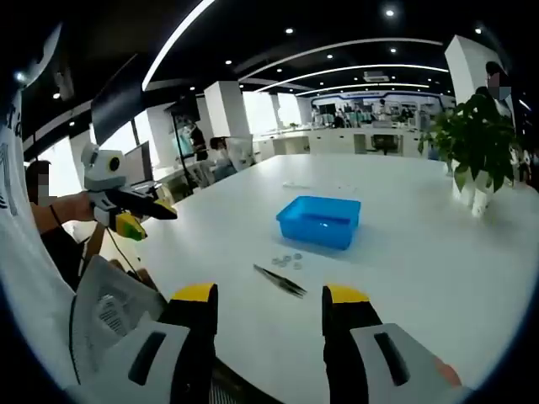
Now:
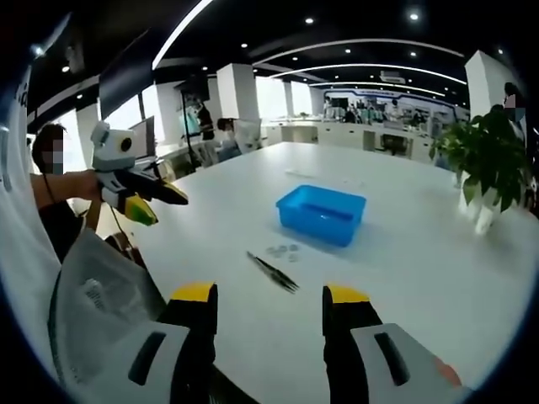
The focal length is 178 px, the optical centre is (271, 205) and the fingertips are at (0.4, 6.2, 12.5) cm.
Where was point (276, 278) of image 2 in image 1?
[284, 286]
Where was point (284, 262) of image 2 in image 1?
[289, 270]
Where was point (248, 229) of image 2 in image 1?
[251, 243]
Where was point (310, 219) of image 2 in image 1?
[310, 228]
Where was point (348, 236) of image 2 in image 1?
[347, 239]
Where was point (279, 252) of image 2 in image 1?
[284, 261]
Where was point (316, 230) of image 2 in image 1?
[316, 237]
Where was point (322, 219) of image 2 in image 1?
[322, 226]
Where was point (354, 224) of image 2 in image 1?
[351, 227]
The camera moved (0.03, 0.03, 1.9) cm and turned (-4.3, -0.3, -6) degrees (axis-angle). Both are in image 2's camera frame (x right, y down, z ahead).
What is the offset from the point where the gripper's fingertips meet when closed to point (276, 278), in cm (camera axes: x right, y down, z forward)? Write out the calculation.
Match in image 1: (284, 286)
Lens distortion: small
Corrected for the turn = (284, 286) rotated by (4.3, 0.3, 6) degrees = (277, 271)
Parallax in y = 271 − 278 = -7 px, too small to triangulate
Depth by eye ≈ 26.4 cm
Right of the camera ≈ 0.8 cm
Down from the camera ≈ 11.6 cm
Offset = (right, down, depth) − fingertips = (0.8, 11.6, 26.4) − (0.4, 6.2, 12.5) = (0.4, 5.4, 13.9) cm
Would closing now pinch that exact spot? no
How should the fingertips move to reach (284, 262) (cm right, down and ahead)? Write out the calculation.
Match in image 1: (289, 270)
Lens distortion: small
Corrected for the turn = (289, 270) rotated by (4.3, 0.3, 6) degrees = (283, 257)
Parallax in y = 257 − 262 = -5 px, too small to triangulate
Depth by eye ≈ 29.3 cm
Right of the camera ≈ 2.2 cm
Down from the camera ≈ 9.7 cm
Offset = (right, down, depth) − fingertips = (2.2, 9.7, 29.3) − (0.4, 6.2, 12.5) = (1.8, 3.5, 16.8) cm
Would closing now pinch that exact spot? no
